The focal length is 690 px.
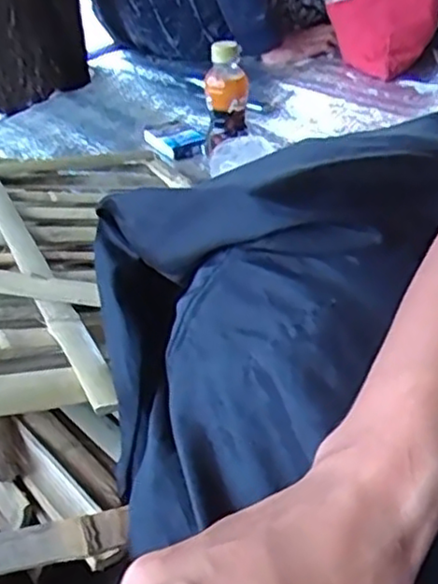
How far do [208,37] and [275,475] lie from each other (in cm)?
110.0

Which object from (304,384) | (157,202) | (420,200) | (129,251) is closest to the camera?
(304,384)

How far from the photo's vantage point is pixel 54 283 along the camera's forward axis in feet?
1.658

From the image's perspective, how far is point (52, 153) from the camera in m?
1.008

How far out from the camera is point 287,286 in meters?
0.347

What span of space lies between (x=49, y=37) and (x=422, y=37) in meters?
0.614

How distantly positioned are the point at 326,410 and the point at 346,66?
3.317 feet

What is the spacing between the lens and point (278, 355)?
1.089 feet

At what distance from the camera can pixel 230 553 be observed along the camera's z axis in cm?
22.2

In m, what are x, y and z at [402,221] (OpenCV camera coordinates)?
(0.094, -0.036, 0.350)

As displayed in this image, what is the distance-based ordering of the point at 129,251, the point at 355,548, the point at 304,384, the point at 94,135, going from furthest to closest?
1. the point at 94,135
2. the point at 129,251
3. the point at 304,384
4. the point at 355,548

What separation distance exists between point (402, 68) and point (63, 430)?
3.041 feet

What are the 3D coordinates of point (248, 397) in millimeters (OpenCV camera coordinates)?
(15, 52, 340)

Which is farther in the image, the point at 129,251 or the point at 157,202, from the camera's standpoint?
the point at 129,251

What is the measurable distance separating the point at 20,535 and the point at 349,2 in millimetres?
1062

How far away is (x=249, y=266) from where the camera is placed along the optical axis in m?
0.359

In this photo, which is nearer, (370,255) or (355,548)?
(355,548)

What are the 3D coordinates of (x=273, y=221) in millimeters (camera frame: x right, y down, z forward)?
(27, -34, 341)

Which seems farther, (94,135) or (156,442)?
(94,135)

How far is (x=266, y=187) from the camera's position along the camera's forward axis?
1.151ft

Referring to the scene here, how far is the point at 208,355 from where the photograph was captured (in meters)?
0.357

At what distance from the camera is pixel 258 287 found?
0.352 meters

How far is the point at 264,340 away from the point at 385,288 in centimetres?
6.5
